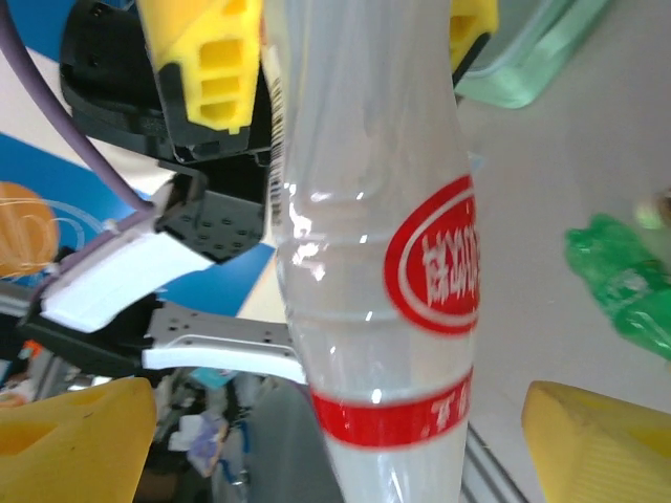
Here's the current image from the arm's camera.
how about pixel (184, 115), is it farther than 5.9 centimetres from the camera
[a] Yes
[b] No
a
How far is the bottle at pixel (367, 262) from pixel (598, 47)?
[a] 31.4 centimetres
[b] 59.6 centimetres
b
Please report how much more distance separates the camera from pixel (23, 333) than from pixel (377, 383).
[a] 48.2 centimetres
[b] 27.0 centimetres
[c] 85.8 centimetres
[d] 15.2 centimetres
b
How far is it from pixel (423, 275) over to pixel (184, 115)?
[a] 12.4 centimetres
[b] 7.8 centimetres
b
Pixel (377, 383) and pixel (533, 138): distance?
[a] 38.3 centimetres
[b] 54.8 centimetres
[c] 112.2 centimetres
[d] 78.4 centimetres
b
